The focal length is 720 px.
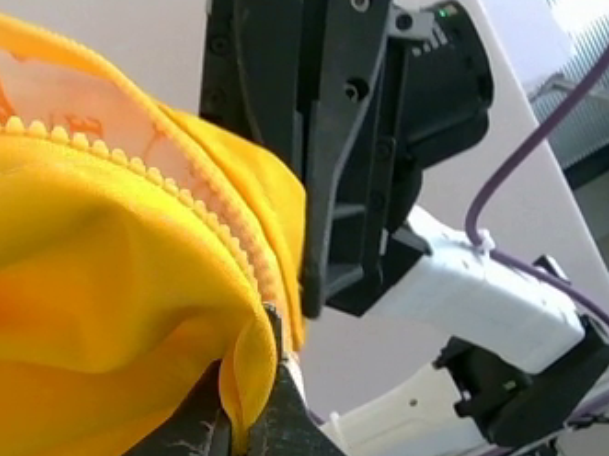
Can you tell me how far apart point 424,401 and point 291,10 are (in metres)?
0.394

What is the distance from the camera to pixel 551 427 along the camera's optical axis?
552 millimetres

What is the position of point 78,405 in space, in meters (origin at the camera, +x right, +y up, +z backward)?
(-0.042, -0.033, -0.129)

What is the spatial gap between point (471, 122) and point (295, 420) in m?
0.274

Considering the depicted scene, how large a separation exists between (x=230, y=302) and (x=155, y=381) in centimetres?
2.4

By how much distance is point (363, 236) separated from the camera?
0.839 ft

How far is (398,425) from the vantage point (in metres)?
0.562

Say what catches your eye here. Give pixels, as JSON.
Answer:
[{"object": "zipper teeth", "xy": [56, 138]}]

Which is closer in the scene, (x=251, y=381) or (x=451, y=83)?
(x=251, y=381)

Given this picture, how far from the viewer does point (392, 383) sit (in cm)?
91.1

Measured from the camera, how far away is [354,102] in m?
0.227

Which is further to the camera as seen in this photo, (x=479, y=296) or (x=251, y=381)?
(x=479, y=296)

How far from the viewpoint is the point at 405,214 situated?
1.300 ft

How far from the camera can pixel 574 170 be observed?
3960 millimetres

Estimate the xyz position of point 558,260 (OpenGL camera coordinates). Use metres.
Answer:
(0.306, -0.040, -0.876)

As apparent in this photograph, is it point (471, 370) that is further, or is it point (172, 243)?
point (471, 370)

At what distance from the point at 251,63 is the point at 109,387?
5.32 inches

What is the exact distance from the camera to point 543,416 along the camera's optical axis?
54.0 cm
